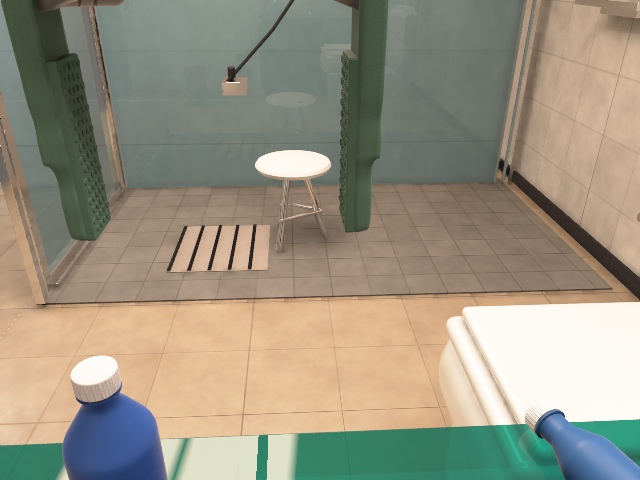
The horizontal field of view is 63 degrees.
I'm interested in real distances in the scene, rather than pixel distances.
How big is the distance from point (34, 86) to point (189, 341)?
204.3 centimetres

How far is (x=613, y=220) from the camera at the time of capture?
2629 millimetres

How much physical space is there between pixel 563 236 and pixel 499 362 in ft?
7.209

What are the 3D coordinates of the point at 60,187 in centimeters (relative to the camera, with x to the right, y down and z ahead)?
(-10.0, -2.0, 20.1)

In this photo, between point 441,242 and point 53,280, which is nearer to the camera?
point 53,280

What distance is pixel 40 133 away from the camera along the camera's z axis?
0.623 feet

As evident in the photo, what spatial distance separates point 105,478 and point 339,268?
7.448 feet

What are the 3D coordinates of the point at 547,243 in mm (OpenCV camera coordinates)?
(1264, 19, 2889)

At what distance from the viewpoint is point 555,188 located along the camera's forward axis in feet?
10.493

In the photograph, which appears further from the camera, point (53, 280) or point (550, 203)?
point (550, 203)

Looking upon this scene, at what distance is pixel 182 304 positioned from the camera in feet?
7.737

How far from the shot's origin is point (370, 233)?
9.795 feet

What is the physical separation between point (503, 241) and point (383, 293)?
90.6 centimetres

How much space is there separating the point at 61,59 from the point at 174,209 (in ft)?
10.480

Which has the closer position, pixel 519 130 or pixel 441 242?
pixel 441 242

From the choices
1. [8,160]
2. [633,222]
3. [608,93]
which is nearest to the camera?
[8,160]

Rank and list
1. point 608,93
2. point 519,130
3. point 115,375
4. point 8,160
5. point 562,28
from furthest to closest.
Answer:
point 519,130
point 562,28
point 608,93
point 8,160
point 115,375

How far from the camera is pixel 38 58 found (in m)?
0.178

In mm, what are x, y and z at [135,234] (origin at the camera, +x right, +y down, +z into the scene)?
(-1049, -31, 2955)

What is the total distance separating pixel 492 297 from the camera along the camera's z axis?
2426 mm

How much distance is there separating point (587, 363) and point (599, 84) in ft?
7.115

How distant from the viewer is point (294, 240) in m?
2.902

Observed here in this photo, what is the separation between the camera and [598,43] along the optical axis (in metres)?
2.725
